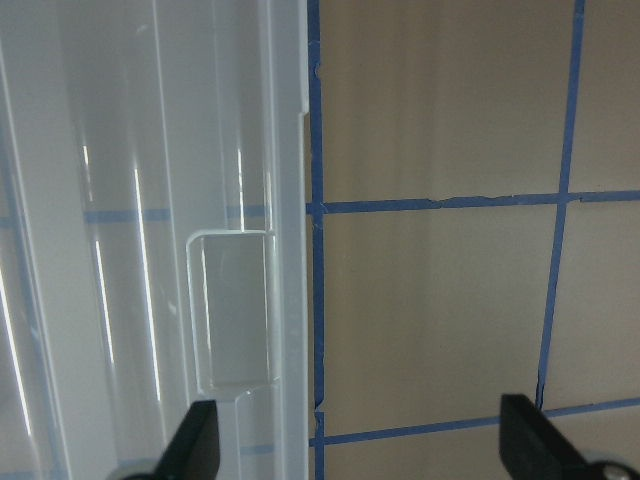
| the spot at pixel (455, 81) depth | 40.3 cm |
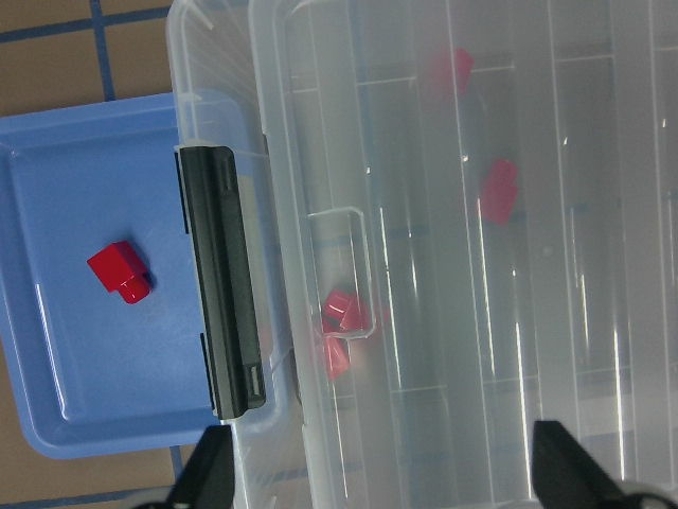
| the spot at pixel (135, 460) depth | 51.7 cm |
